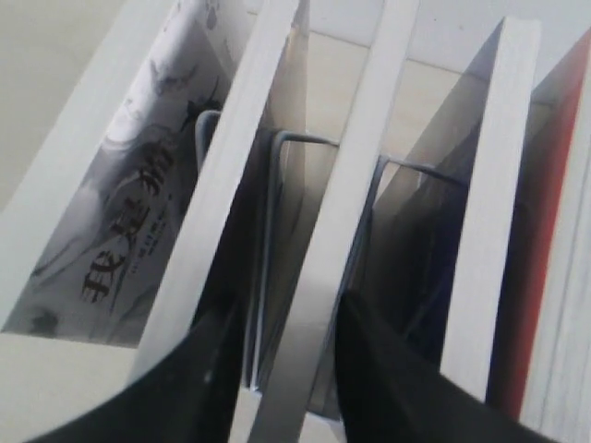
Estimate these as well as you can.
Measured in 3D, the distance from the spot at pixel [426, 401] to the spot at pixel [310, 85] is 33.6 cm.
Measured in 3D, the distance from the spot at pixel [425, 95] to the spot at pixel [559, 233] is 27.6 cm.
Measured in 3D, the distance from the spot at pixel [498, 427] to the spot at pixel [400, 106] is 32.8 cm.
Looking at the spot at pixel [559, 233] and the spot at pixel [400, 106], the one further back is the spot at pixel [400, 106].
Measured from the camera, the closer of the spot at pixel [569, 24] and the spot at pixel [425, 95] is the spot at pixel [569, 24].
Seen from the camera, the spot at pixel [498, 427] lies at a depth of 6.4 cm.
